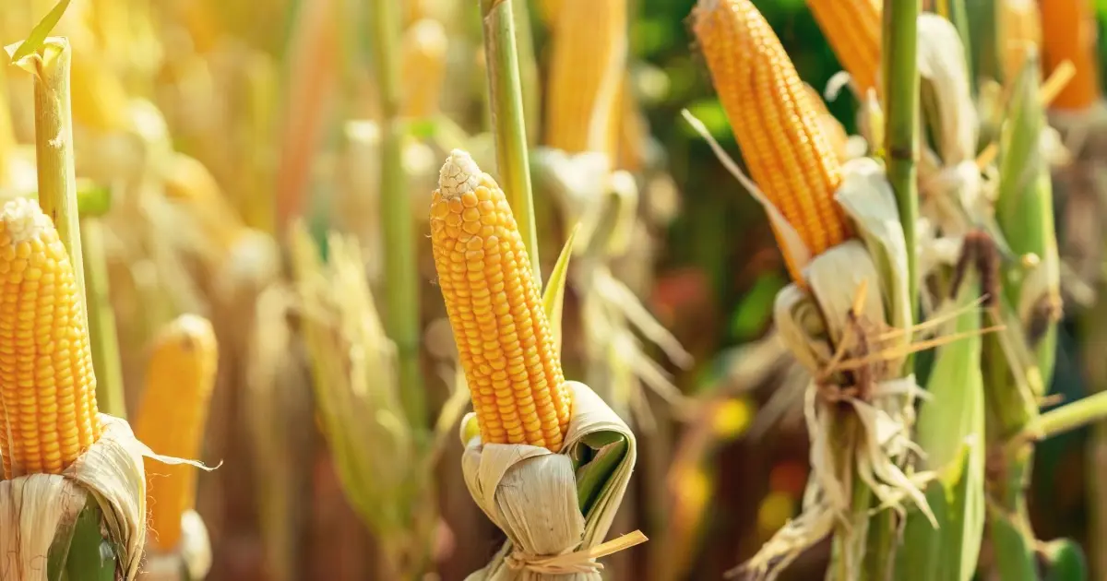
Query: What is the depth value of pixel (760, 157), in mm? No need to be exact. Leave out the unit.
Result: 742
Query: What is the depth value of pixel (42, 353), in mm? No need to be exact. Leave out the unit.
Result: 625
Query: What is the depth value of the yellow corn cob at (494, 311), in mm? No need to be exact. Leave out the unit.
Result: 638
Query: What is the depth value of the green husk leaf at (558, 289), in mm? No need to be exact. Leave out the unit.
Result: 710
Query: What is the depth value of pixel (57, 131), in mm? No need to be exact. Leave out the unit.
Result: 656
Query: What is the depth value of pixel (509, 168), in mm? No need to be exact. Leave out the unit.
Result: 695
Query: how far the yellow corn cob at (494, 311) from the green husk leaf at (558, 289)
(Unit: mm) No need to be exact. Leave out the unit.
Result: 77
